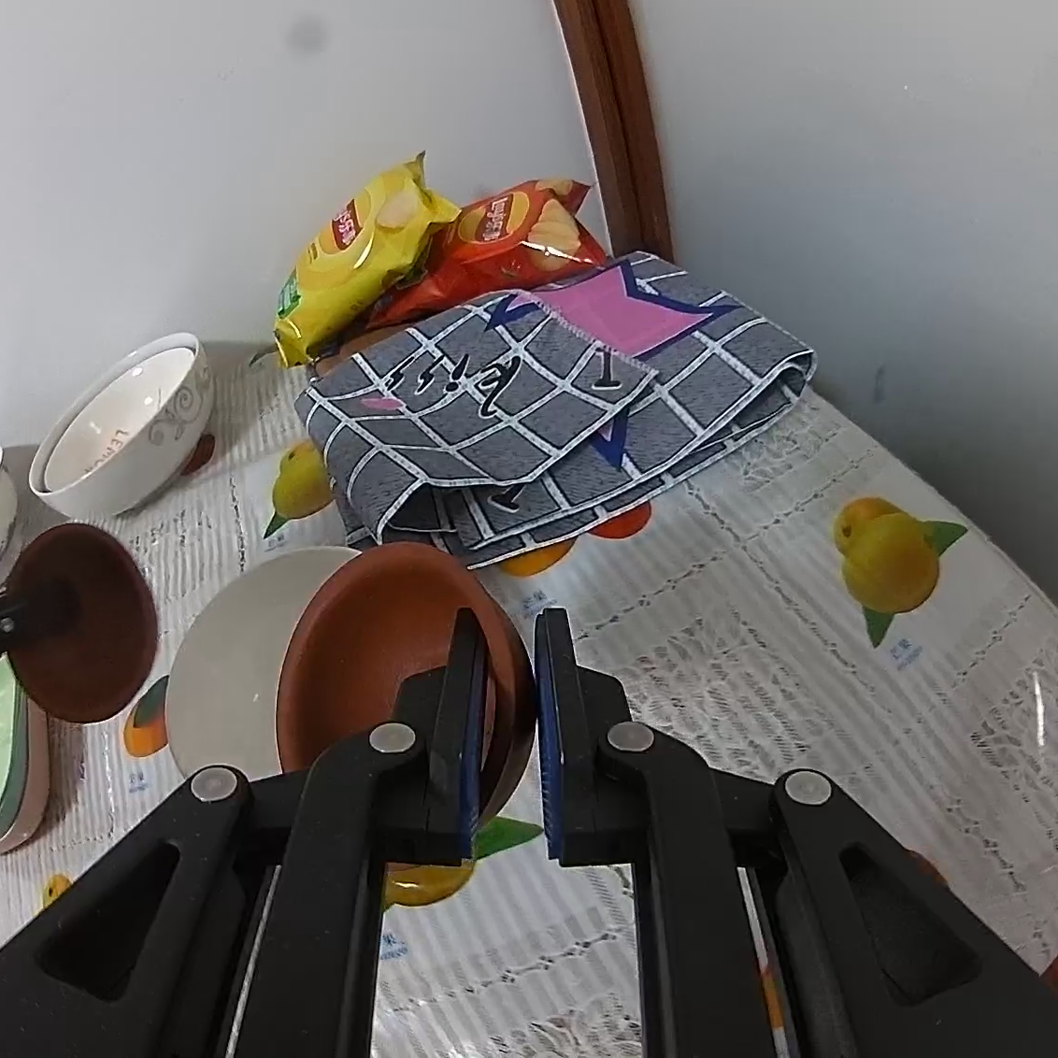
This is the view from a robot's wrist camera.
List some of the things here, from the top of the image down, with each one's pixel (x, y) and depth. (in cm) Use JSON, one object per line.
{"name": "yellow chip bag", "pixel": [387, 227], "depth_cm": 38.8}
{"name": "red chip bag", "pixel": [528, 235], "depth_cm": 39.5}
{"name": "white bowl", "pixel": [137, 423], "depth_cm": 47.0}
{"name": "gray checkered cloth", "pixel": [493, 428], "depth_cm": 31.2}
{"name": "white plate", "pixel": [223, 678], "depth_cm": 22.6}

